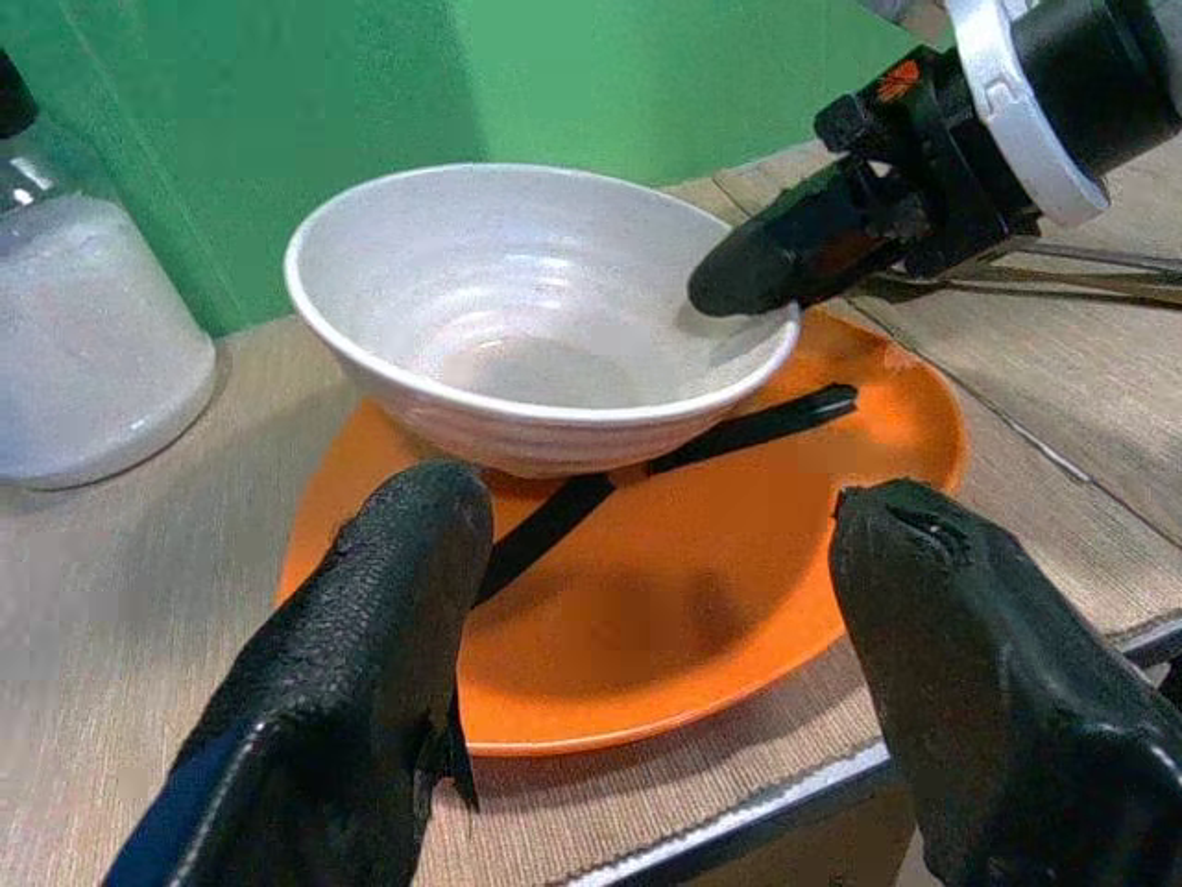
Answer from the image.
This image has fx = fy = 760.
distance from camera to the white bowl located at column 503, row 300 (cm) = 30.7
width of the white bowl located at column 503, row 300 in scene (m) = 0.147
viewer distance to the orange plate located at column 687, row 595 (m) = 0.228
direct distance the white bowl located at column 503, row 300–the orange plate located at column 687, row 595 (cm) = 14.6
